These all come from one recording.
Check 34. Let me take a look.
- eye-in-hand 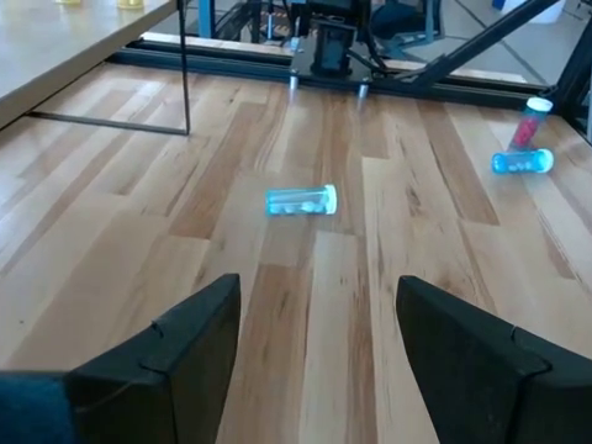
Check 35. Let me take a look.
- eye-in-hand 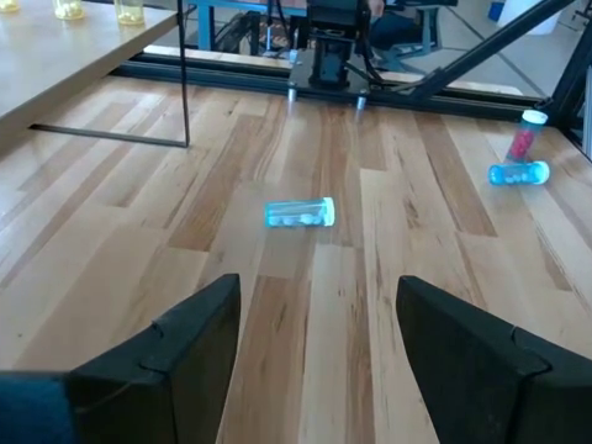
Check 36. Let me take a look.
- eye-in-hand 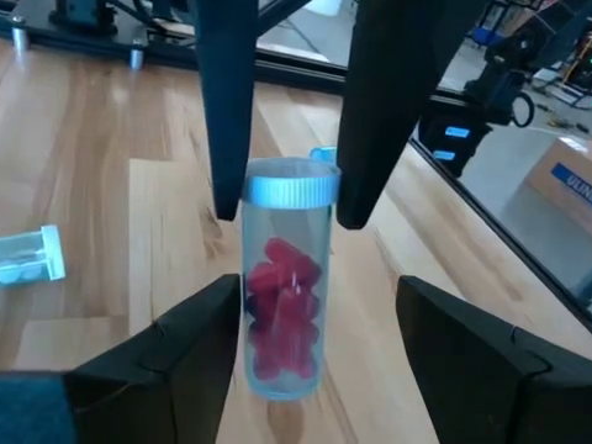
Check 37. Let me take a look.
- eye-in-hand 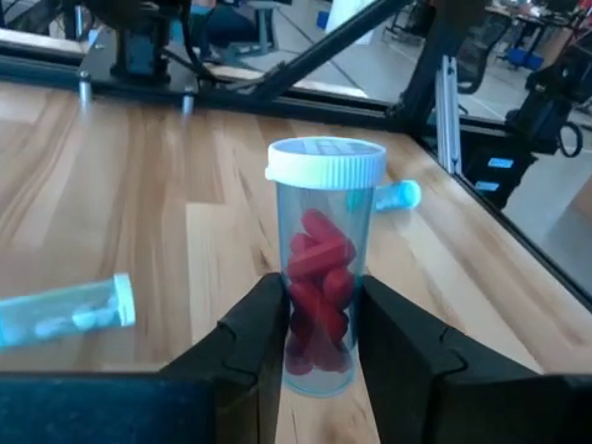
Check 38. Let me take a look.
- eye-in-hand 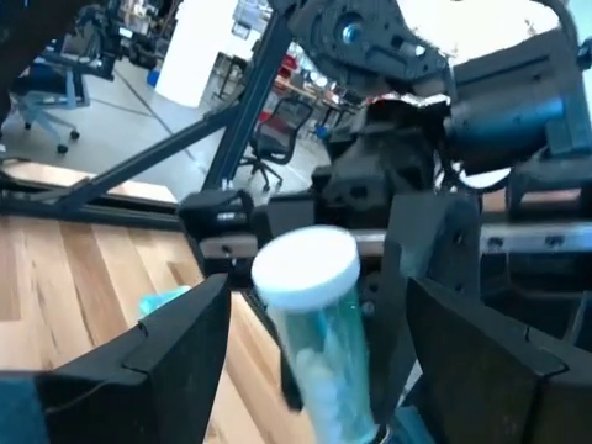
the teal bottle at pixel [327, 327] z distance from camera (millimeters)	99
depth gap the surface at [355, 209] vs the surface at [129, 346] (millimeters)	115
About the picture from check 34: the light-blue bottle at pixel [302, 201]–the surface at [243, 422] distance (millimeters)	200
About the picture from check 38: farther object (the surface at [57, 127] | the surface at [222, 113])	surface at [57, 127]
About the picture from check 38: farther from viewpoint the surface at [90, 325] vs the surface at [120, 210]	surface at [120, 210]
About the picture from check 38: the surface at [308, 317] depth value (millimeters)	97
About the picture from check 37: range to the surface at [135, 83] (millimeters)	433
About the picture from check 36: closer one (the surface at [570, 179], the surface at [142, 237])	surface at [142, 237]
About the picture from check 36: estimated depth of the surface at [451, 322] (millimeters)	79
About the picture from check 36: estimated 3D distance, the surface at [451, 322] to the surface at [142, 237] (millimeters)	201
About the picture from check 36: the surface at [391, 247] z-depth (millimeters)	306
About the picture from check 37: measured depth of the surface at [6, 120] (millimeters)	351
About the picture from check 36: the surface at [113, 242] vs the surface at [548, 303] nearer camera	surface at [113, 242]
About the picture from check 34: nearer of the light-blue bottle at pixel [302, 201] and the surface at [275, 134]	light-blue bottle at pixel [302, 201]
